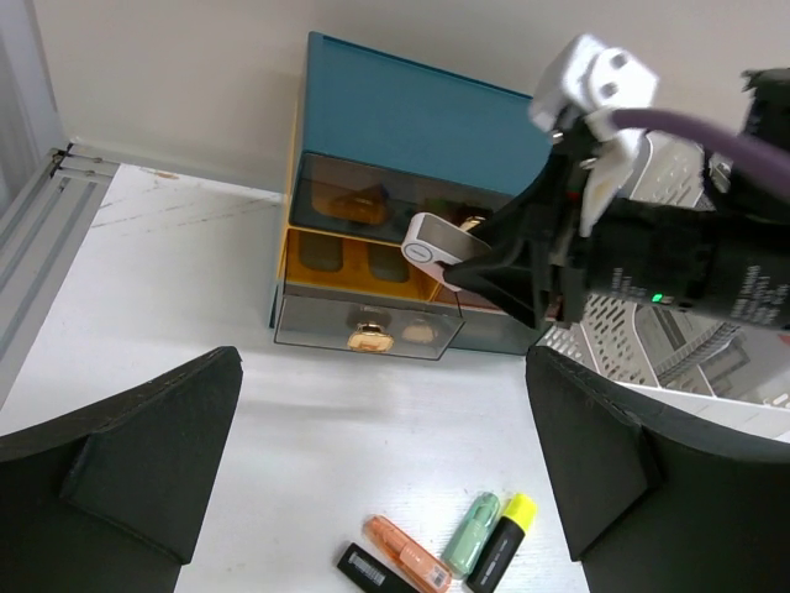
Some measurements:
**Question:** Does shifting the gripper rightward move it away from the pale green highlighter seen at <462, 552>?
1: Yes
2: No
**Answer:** 2

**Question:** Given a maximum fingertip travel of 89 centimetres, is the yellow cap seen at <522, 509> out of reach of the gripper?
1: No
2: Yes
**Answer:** 1

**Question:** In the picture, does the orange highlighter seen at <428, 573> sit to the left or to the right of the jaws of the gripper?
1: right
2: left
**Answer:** 1

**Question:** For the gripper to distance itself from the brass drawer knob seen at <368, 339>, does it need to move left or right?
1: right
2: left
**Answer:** 1

